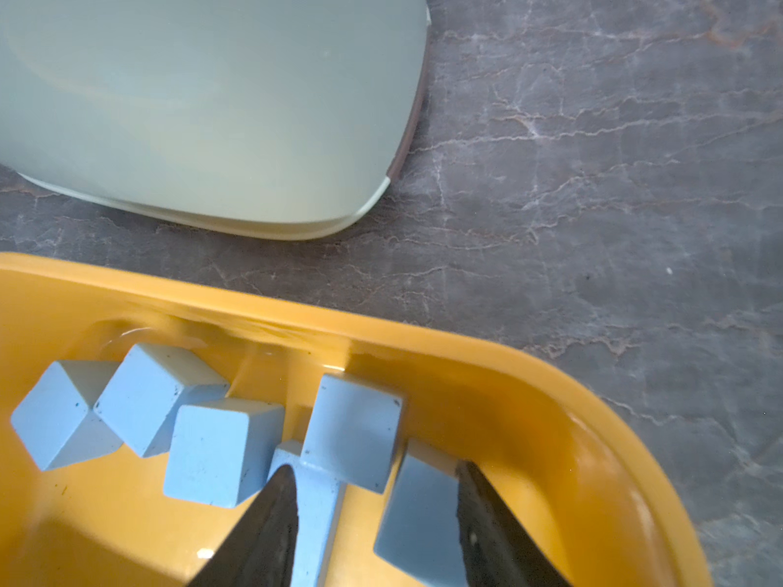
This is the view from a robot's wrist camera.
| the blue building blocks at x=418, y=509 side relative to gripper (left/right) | right |
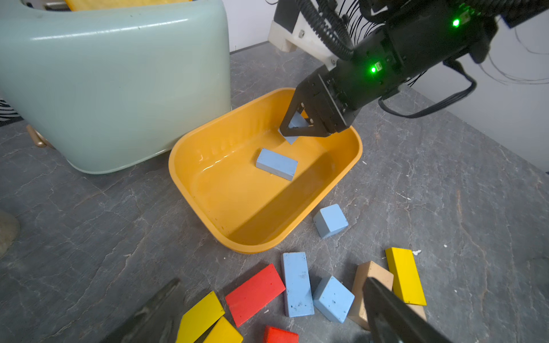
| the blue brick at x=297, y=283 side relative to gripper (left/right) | right |
